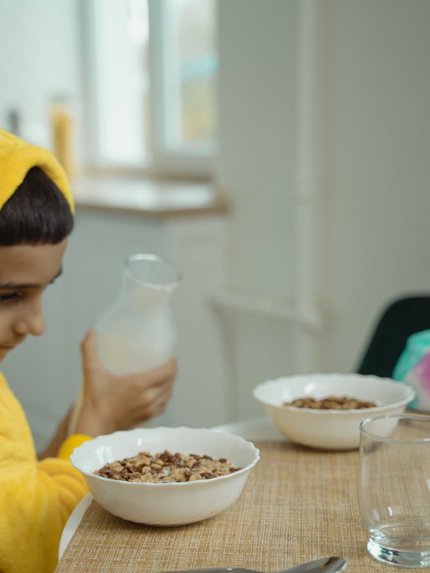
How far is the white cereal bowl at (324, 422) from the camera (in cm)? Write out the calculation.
Endpoints: (253, 394), (414, 394)
Physical span ~ 19.2 cm
Span in the image = 414 - 253 = 161 px
Focal length ~ 850 px
Depth = focal length * physical span / span in the image = 850 * 19.2 / 161 = 101.4 cm
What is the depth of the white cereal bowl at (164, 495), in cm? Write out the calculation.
Endpoints: (70, 459), (258, 459)
Physical span ~ 17.1 cm
Span in the image = 258 - 70 = 188 px
Depth = focal length * physical span / span in the image = 850 * 17.1 / 188 = 77.3 cm
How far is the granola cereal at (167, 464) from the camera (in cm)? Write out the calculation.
Endpoints: (99, 469), (238, 469)
Physical span ~ 13.4 cm
Span in the image = 238 - 99 = 139 px
Depth = focal length * physical span / span in the image = 850 * 13.4 / 139 = 81.9 cm
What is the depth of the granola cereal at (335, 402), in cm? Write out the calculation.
Endpoints: (283, 404), (375, 404)
Physical span ~ 11.1 cm
Span in the image = 375 - 283 = 92 px
Depth = focal length * physical span / span in the image = 850 * 11.1 / 92 = 102.6 cm
